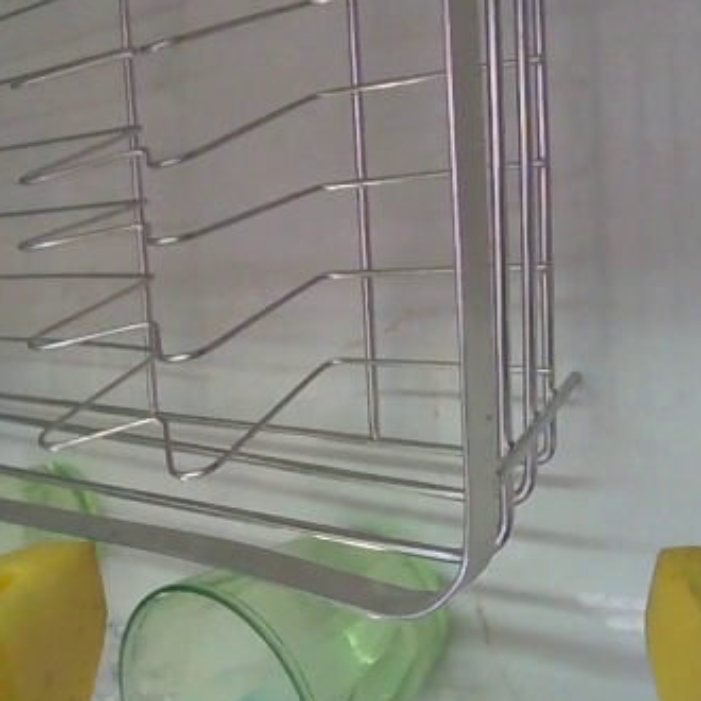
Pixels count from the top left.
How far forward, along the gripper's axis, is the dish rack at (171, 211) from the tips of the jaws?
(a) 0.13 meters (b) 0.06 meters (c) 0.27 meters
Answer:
(c)
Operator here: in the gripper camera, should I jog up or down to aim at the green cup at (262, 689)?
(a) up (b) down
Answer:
(b)
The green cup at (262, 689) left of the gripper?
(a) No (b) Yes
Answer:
(b)
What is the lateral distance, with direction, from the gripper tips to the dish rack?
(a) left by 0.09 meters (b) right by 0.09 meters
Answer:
(a)
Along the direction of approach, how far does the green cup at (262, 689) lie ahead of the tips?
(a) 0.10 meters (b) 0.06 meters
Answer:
(a)
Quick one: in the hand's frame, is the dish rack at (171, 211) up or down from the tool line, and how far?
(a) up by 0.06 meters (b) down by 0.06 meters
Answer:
(b)
